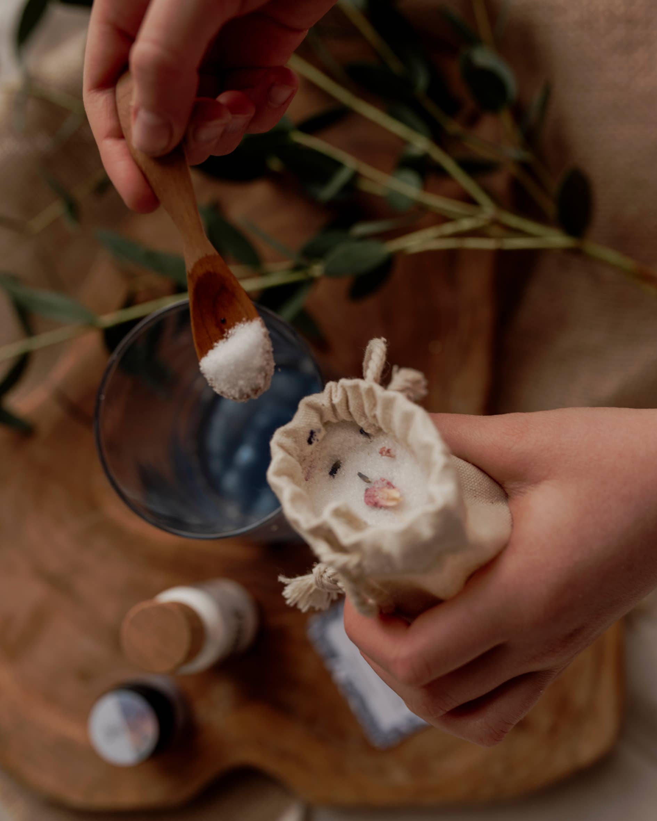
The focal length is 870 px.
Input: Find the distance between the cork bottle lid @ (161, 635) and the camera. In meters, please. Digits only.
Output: 0.349
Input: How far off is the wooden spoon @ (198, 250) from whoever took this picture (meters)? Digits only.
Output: 0.247
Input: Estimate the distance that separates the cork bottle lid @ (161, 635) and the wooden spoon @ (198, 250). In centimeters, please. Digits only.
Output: 17.3
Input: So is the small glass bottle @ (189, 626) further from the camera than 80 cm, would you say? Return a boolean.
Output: false
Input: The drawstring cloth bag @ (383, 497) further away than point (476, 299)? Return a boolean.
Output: false
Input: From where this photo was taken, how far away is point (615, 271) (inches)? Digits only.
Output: 15.4
